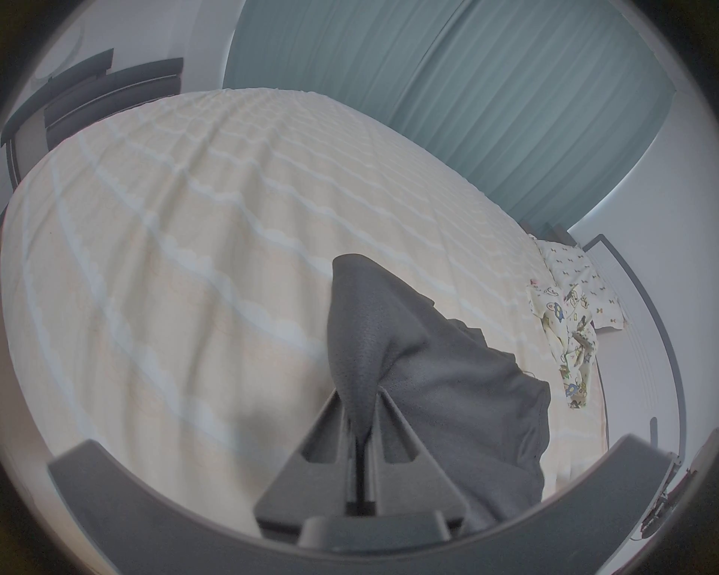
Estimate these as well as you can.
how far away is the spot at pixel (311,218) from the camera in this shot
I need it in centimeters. 21.2cm
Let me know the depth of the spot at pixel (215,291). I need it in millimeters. 122mm
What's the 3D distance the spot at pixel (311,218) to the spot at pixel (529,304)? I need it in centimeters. 50.4cm
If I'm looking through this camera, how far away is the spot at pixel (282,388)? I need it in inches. 4.4in
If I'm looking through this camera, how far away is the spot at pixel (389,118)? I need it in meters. 1.063m
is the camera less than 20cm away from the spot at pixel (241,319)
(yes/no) yes
